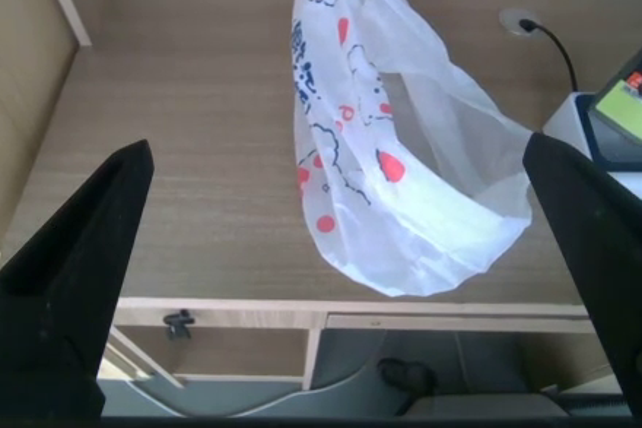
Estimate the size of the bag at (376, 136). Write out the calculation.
Physical size ≈ 28.7 cm
Opposite edges: (292, 38), (488, 266)
Size in the image = √((488 - 292)² + (266 - 38)²) = 301 px
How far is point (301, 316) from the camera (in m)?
0.53
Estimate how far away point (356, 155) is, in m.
0.42
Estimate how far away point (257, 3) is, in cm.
67.6
